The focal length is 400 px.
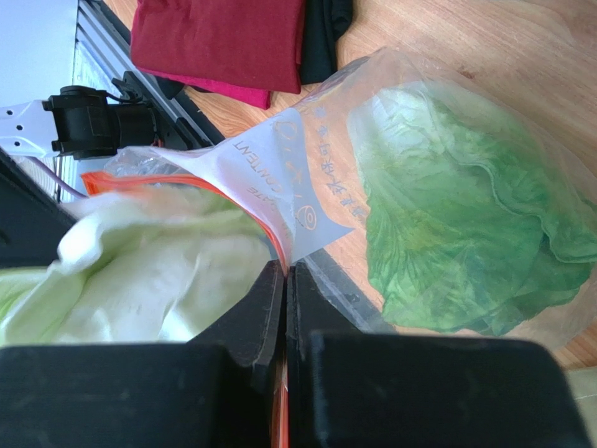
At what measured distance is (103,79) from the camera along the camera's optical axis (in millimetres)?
687

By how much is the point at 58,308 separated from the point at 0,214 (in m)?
0.05

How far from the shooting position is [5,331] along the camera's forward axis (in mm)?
124

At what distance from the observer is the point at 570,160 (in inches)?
9.93

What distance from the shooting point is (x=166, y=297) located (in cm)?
14.1

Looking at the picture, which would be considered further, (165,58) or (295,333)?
(165,58)

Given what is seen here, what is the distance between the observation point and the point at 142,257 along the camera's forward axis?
0.15 meters

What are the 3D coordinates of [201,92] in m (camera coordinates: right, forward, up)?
(-0.123, 0.503, 0.167)

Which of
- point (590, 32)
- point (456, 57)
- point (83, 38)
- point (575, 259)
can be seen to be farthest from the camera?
point (83, 38)

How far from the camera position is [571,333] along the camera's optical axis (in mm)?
271

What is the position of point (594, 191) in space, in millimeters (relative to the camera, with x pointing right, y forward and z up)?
(178, 245, 19)

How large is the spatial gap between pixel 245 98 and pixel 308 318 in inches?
14.77

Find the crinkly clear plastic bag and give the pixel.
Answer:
(331,177)

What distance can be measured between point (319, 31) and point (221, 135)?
198 mm

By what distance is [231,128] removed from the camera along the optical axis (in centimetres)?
47.8

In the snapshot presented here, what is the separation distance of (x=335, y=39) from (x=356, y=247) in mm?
185

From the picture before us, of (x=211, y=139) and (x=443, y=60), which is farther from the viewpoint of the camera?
(x=211, y=139)

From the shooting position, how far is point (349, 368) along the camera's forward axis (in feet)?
0.11
